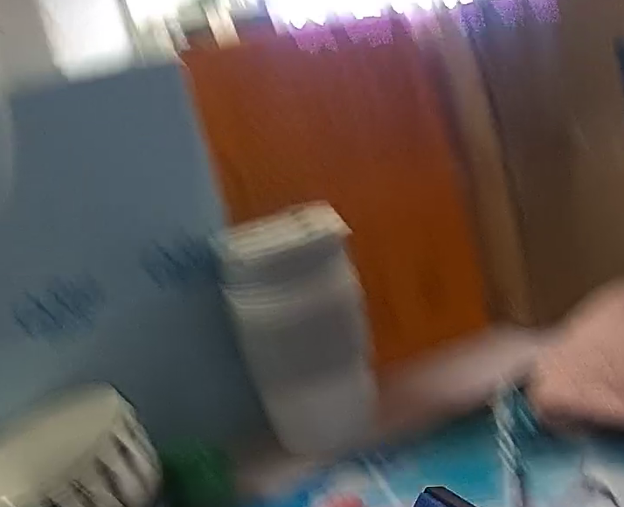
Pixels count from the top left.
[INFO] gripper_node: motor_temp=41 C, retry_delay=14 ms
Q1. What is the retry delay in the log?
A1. The retry delay is 14 ms.

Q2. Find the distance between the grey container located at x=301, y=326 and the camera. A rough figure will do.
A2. about 0.38 m

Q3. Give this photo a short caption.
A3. Blurry view of a cluttered tabletop

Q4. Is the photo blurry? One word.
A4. Yes

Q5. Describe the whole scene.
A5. A motion-blurred, tilted view shows a pale, lidded container standing in front of a blue-grey panel and an orange-brown panel. A cream object with dark stripes sits at the lower left, and a blue patterned surface runs along the bottom. A blurred, skin-toned shape is at the right edge, and bright light comes in at the top.

